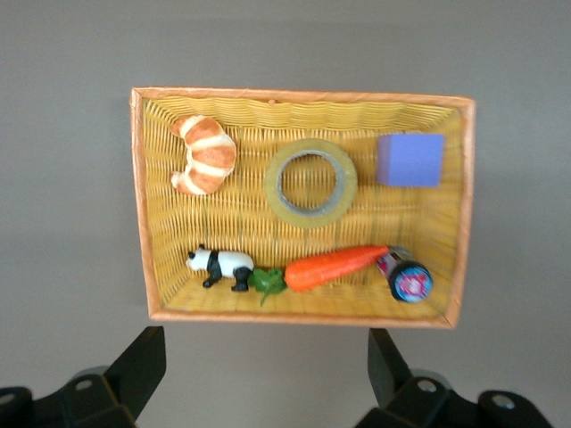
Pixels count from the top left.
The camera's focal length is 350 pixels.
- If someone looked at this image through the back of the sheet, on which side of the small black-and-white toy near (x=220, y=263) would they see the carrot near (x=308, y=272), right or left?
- left
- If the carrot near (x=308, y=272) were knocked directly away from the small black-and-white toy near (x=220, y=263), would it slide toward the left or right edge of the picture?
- right
